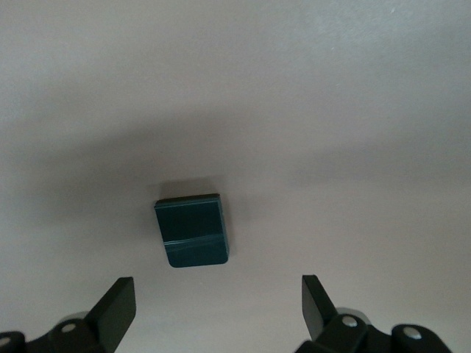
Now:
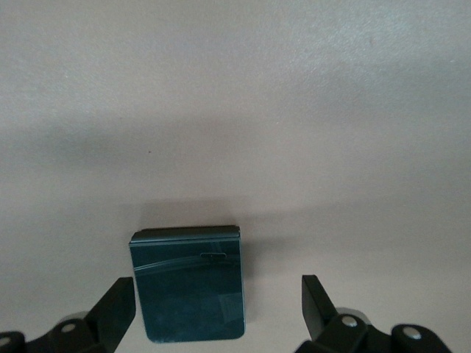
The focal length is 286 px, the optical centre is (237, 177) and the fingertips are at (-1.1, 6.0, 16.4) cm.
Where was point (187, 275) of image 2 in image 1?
[190, 224]
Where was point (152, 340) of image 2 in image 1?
[172, 265]
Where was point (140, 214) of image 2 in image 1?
[160, 190]
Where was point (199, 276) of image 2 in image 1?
[197, 224]
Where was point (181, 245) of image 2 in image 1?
[184, 206]
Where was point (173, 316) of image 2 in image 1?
[184, 250]
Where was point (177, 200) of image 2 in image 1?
[181, 180]
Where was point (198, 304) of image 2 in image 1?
[198, 242]
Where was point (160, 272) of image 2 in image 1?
[174, 223]
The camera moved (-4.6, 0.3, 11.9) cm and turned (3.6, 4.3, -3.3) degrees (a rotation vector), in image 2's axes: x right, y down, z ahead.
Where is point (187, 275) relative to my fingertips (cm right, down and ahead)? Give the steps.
Match in image 1: (190, 224)
Lens distortion: small
Without the rotation = (190, 224) rotated by (-3.6, -4.3, 3.3) degrees = (164, 240)
Parallax in y = 240 - 275 = -35 px
Pixels from centre = 240 - 177 = 63 px
Depth = (focal length * move down - pixels from centre * move ahead) / parallax = (286 * 0.3 - 63 * 11.9) / (-35) = (85.8 - 749.7) / (-35) = -663.9 / (-35) = 19.0 cm
Right of the camera = (x - centre x) * depth / focal length = (187 - 237) * 19.0 / 286 = -3.3 cm
Down from the camera = (y - centre y) * depth / focal length = (275 - 177) * 19.0 / 286 = 6.5 cm
Offset = (right, down, depth) - fingertips = (-3.3, 6.5, 19.0) - (-1.1, 6.0, 16.4) = (-2.2, 0.5, 2.6) cm
Would closing now pinch that exact spot? no
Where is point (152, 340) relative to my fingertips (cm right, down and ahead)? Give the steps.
Match in image 1: (172, 265)
Lens distortion: small
Without the rotation = (172, 265) rotated by (-3.6, -4.3, 3.3) degrees = (142, 282)
Parallax in y = 282 - 340 = -58 px
Pixels from centre = 282 - 177 = 105 px
Depth = (focal length * move down - pixels from centre * move ahead) / parallax = (286 * 0.3 - 105 * 11.9) / (-58) = (85.8 - 1249.5) / (-58) = -1163.7 / (-58) = 20.1 cm
Right of the camera = (x - centre x) * depth / focal length = (152 - 237) * 20.1 / 286 = -6.0 cm
Down from the camera = (y - centre y) * depth / focal length = (340 - 177) * 20.1 / 286 = 11.5 cm
Offset = (right, down, depth) - fingertips = (-6.0, 11.5, 20.1) - (-1.1, 6.0, 16.4) = (-4.9, 5.5, 3.7) cm
Would closing now pinch that exact spot? no
